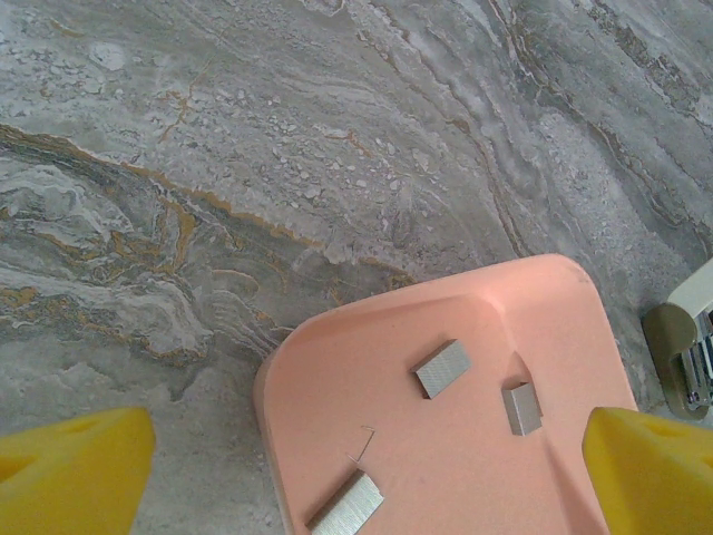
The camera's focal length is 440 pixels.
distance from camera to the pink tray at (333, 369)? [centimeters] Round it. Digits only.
16
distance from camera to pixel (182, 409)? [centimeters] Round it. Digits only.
13
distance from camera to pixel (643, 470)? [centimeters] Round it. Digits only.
7
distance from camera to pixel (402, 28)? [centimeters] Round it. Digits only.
21
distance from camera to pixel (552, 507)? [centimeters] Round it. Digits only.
18
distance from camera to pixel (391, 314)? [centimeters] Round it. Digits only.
17
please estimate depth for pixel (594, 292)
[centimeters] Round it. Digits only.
16
